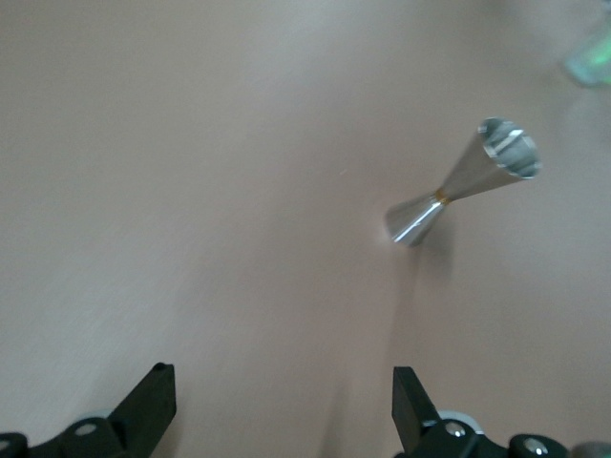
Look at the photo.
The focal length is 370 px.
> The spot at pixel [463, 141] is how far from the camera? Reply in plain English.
The spot at pixel [463, 141] appears at a camera distance of 41.3 cm.
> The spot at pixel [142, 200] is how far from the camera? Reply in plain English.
The spot at pixel [142, 200] appears at a camera distance of 24.1 cm.
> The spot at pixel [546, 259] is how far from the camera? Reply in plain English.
The spot at pixel [546, 259] appears at a camera distance of 37.8 cm.
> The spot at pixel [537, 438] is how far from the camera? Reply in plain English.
The spot at pixel [537, 438] appears at a camera distance of 9.6 cm.
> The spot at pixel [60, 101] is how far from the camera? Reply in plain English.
The spot at pixel [60, 101] appears at a camera distance of 24.9 cm.
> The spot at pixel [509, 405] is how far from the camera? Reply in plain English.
The spot at pixel [509, 405] appears at a camera distance of 28.0 cm.
